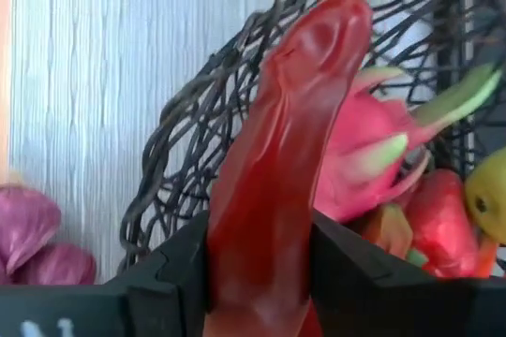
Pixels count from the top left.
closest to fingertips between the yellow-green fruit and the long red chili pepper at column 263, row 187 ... the long red chili pepper
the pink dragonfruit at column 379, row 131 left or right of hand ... right
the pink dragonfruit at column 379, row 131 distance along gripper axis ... 9 centimeters
